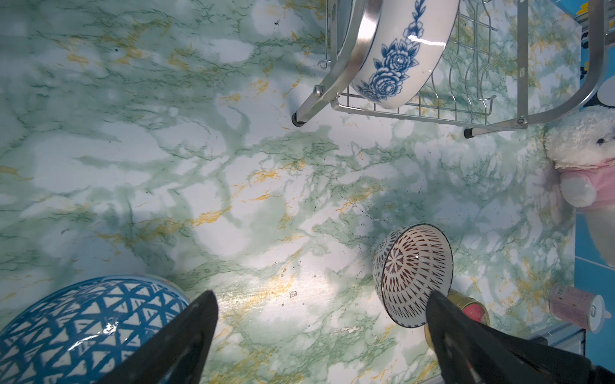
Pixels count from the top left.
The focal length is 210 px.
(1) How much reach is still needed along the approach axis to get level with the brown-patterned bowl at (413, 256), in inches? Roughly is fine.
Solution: Roughly 7 inches ahead of the tips.
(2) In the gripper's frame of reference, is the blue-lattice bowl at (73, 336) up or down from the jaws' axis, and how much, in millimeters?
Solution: For the arm to point straight at the blue-lattice bowl at (73, 336), its up/down shift in the tool frame is 90 millimeters down.
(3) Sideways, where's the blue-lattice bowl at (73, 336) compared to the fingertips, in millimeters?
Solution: 190 millimeters left to line up with the blue-lattice bowl at (73, 336).
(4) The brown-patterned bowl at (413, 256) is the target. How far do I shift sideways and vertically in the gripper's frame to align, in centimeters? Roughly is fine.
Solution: The alignment correction needed for the brown-patterned bowl at (413, 256) in the gripper's frame is 14 centimeters right and 14 centimeters down.
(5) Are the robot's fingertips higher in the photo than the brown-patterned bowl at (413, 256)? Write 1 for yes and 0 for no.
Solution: 0.
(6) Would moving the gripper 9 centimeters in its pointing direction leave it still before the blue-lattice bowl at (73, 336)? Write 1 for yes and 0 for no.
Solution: 0
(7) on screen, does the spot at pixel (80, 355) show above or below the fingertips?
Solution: The spot at pixel (80, 355) appears below the fingertips in the photo.
